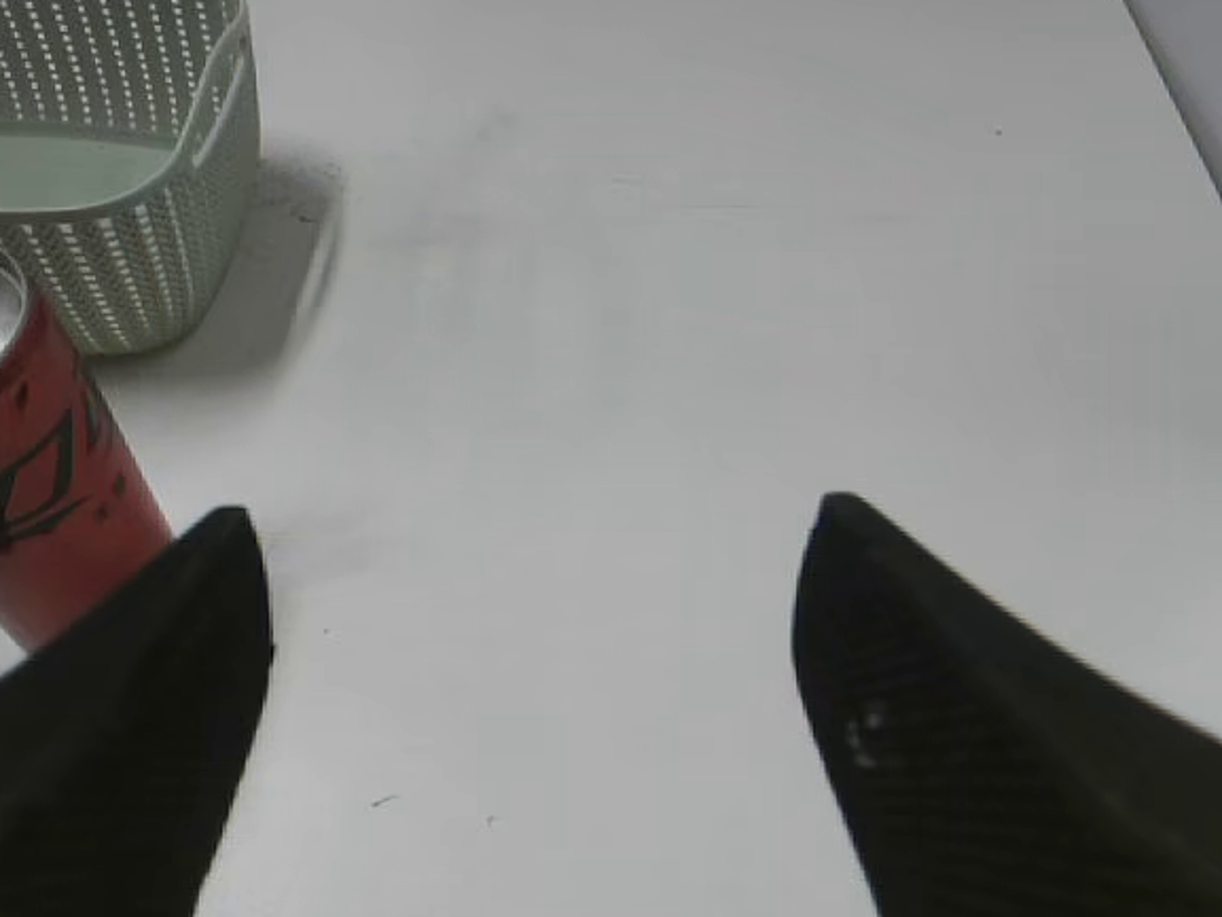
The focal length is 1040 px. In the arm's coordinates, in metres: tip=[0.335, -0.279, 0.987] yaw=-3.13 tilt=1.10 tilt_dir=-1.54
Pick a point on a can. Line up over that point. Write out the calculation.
Can: pixel (1, 460)
Spot straight below the gripper: below the image
Error right in the image ≈ -0.123 m
Error up in the image ≈ 0.078 m
Image right, in the arm's axes = (cos(yaw), sin(yaw)) = (cos(-3.13), sin(-3.13)) = (-1.000, -0.012)
Image up, in the arm's axes = (-sin(yaw), cos(yaw)) = (0.012, -1.000)
Move = error right · image right + error up · image up = -0.123 · (-1.000, -0.012) + 0.078 · (0.012, -1.000) = (0.124, -0.077) m
New position = tip + move = (0.335, -0.279) + (0.124, -0.077) = (0.459, -0.356) m
Length of the move = √(0.124² + (-0.077)²) = 0.146 m
Already lined up (within 0.02 m)? 0.146 ≥ 0.02, so no
